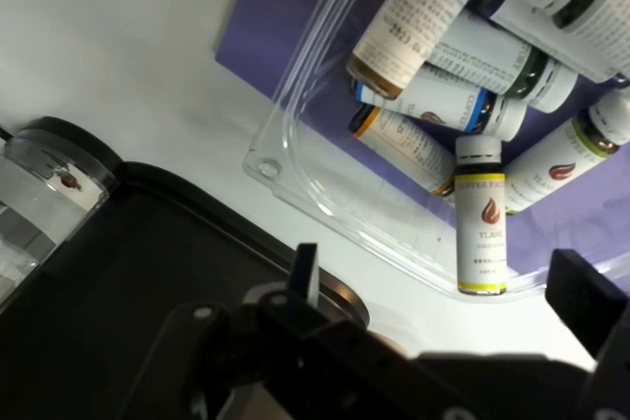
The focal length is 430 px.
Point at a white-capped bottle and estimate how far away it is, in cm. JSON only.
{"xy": [618, 120], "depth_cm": 17.6}
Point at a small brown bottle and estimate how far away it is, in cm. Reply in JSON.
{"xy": [405, 31], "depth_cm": 14.6}
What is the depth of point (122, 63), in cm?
26.5
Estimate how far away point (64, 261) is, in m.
0.308
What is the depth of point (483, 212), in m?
0.206
